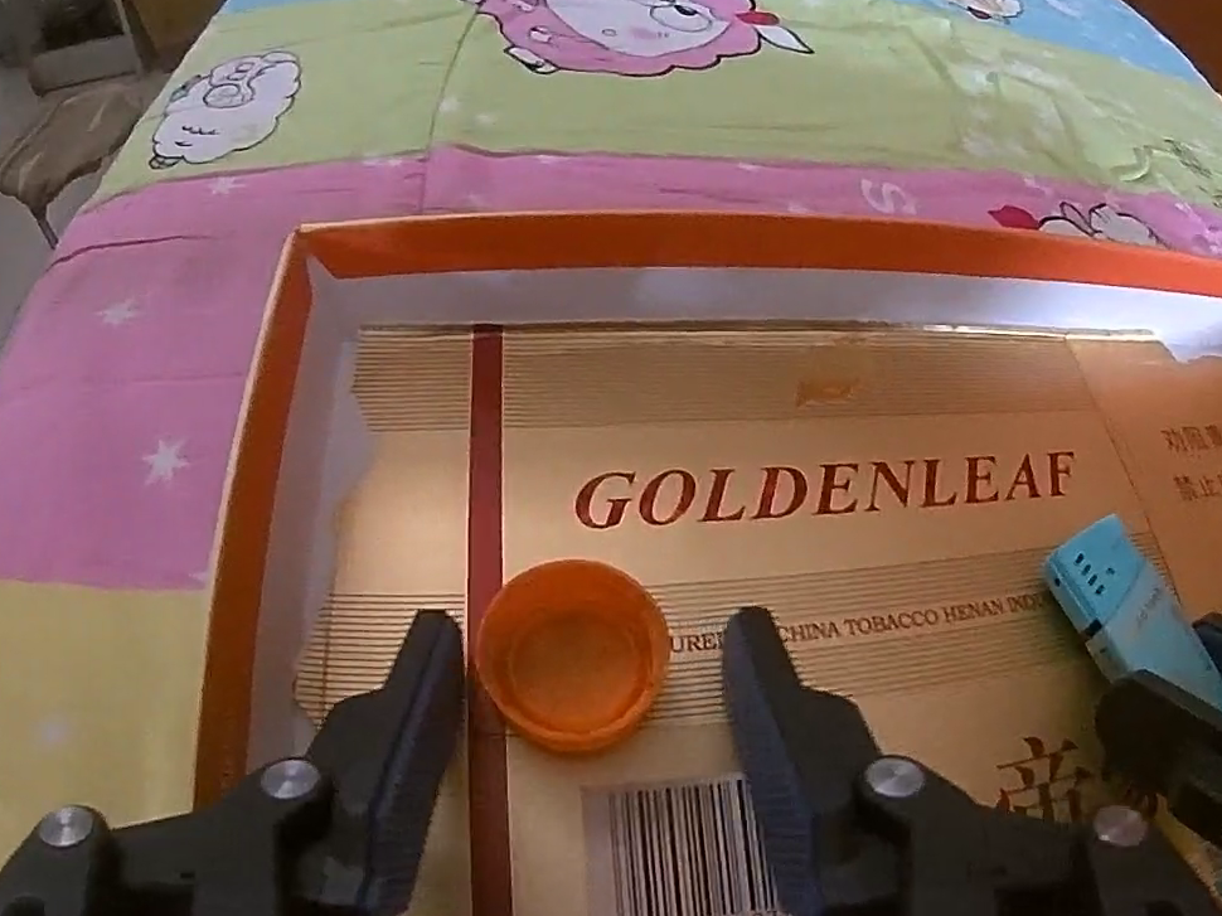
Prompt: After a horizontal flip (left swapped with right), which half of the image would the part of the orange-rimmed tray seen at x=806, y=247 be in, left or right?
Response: left

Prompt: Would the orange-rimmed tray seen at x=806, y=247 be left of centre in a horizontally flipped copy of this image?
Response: yes

